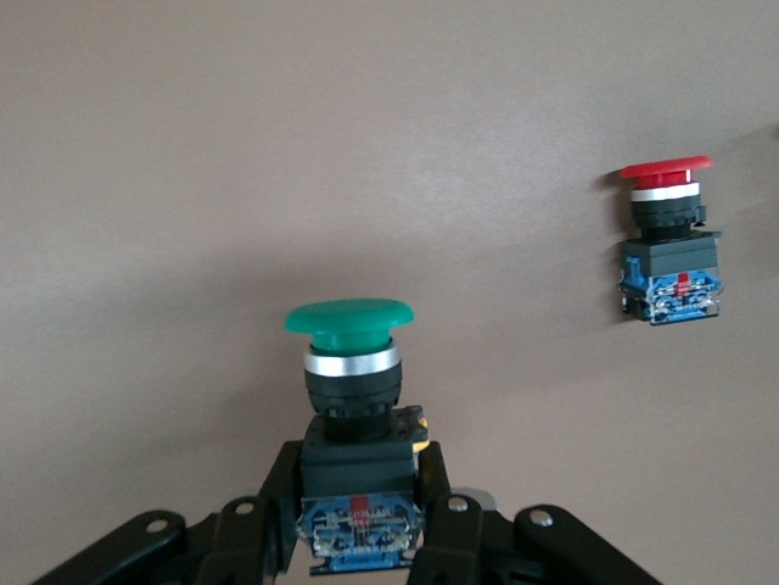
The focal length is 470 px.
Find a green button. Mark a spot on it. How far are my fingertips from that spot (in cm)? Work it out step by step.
Where the fingertips would meet: pixel (361, 466), depth ~ 16.4 cm
Green button: pixel (347, 326), depth ~ 13.2 cm
Ahead = object depth - fingertip depth = 13.2 - 16.4 = -3.2 cm
Right of the fingertips ~ -0.2 cm
Down from the fingertips ~ -5.1 cm
Distance = sqrt(ahead**2 + right**2 + down**2) = sqrt((-3.2)**2 + (-0.2)**2 + (-5.1)**2) = 6.0 cm
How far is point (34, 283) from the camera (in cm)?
24.1
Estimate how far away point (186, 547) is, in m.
0.108
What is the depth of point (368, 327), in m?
0.133
